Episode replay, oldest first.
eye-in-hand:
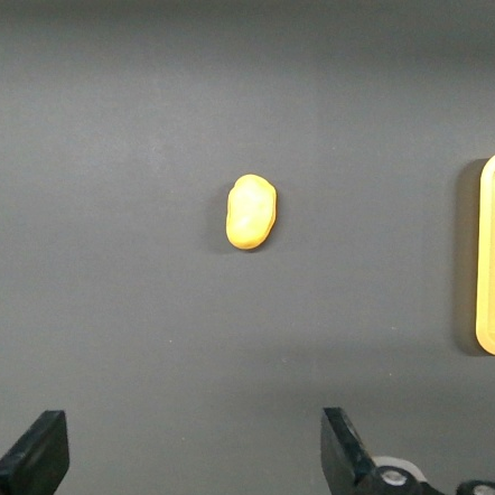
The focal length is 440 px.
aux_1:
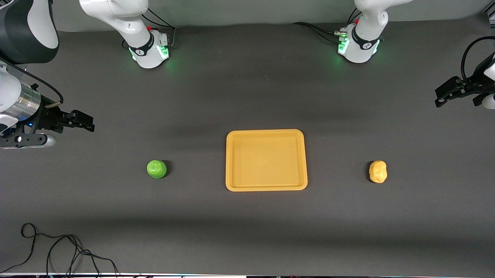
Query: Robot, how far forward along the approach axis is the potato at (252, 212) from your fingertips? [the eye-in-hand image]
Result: 38.0 cm
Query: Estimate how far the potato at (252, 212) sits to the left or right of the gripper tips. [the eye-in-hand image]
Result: Right by 4.6 cm
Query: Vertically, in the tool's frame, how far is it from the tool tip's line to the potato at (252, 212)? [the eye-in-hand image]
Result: Up by 10.5 cm
